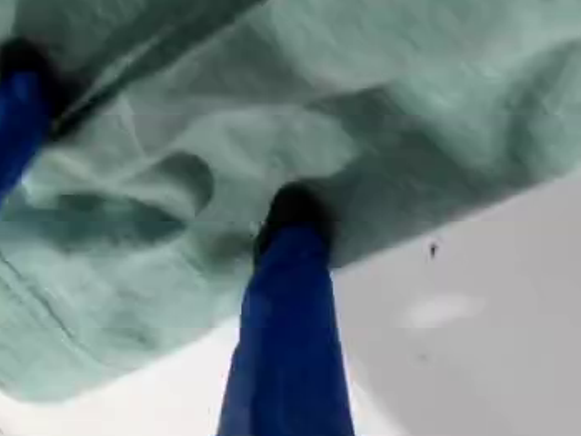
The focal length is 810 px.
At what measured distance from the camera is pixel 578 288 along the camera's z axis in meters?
0.125

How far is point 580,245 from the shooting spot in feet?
0.397

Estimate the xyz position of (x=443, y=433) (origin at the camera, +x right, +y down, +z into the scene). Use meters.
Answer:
(0.029, 0.041, 0.152)

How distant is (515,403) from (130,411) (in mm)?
94

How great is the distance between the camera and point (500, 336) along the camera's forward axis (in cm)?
13.5

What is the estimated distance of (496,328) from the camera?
0.134m

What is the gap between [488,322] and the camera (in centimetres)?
13.4

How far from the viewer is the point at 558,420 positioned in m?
0.141

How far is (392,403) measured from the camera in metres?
0.153

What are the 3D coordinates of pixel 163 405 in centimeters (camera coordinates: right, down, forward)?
(-3.0, 4.4, 18.7)

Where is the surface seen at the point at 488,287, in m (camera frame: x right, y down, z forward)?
(0.031, 0.011, 0.130)

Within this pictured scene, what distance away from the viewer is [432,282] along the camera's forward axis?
0.133 meters

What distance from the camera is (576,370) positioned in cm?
13.3
